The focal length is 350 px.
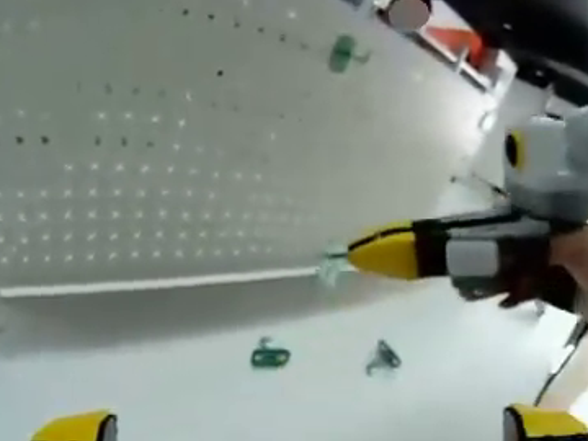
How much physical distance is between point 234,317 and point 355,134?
0.27 metres

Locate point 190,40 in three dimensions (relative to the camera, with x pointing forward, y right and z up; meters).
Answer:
(0.274, -0.093, 0.164)

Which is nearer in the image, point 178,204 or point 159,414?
point 159,414

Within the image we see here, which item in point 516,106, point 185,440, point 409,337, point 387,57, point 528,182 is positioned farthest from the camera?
point 516,106

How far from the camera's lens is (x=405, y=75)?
42.1 centimetres

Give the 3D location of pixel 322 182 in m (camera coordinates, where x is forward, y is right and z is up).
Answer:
(0.451, 0.037, 0.050)

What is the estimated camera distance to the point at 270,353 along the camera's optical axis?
345 millimetres

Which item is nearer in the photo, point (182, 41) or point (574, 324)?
point (182, 41)

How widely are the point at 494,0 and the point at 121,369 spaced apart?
13.917 feet

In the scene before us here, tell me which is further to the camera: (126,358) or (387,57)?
(387,57)

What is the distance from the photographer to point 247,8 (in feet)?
0.92

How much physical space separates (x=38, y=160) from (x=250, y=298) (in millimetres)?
305

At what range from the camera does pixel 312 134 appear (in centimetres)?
40.3

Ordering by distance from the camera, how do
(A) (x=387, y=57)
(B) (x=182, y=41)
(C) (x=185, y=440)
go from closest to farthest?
(C) (x=185, y=440), (B) (x=182, y=41), (A) (x=387, y=57)

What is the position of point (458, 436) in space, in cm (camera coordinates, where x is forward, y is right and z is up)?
(31.8, 19.4, -25.2)

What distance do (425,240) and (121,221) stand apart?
0.958 ft

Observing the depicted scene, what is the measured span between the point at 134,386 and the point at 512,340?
639 millimetres

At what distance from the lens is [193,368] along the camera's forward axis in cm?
31.5

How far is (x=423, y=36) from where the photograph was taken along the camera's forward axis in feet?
10.10

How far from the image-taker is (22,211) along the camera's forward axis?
263mm

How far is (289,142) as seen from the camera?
0.39 metres

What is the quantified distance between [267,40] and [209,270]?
282 mm

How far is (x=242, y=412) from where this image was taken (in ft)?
0.94
